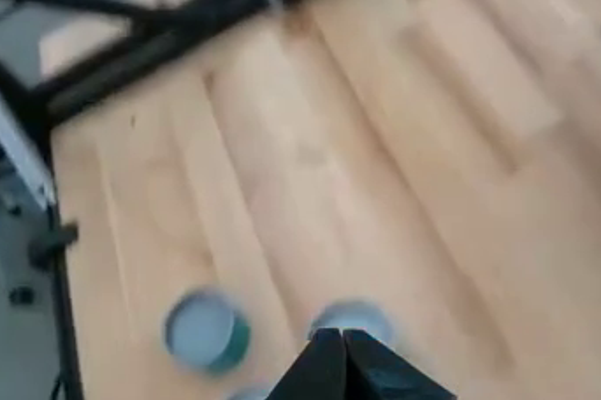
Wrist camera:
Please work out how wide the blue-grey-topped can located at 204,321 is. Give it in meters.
Best guess: 0.072 m.
